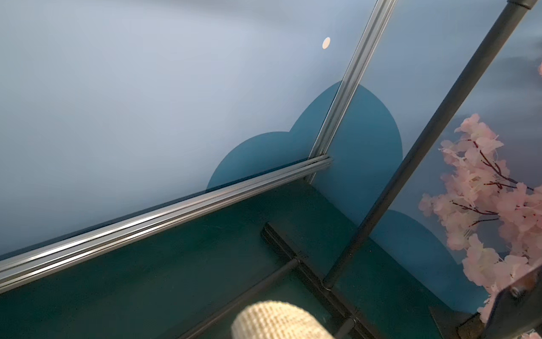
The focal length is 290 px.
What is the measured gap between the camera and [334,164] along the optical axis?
91.5cm

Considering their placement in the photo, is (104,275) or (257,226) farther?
(257,226)

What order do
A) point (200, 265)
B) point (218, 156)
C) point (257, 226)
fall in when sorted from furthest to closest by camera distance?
point (257, 226)
point (218, 156)
point (200, 265)

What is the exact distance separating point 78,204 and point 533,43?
87.2 centimetres

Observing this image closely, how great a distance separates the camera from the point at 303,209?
813mm

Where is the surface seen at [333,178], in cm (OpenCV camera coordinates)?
(19.7, 2.9, 92.7)

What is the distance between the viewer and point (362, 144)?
2.762 ft

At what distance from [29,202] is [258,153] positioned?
0.46 meters

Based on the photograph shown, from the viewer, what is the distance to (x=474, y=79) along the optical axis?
375 millimetres

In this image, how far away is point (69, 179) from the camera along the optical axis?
0.41 meters

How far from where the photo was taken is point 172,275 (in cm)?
53.4

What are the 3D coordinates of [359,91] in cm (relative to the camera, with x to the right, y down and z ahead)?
(24.6, -20.3, 82.0)

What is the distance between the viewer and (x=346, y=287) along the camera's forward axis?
2.180 feet

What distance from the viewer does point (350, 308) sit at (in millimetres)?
580

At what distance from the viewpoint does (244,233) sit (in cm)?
67.4

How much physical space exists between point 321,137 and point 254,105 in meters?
0.35

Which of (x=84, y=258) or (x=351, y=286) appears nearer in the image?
(x=84, y=258)

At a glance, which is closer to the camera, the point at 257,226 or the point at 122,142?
the point at 122,142

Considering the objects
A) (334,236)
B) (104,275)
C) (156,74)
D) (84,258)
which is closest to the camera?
(156,74)

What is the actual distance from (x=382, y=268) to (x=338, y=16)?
22.96 inches

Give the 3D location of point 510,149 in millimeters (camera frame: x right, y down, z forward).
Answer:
(507, -40, 628)

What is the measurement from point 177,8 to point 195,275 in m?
0.43

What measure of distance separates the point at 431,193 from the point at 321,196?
0.962 ft
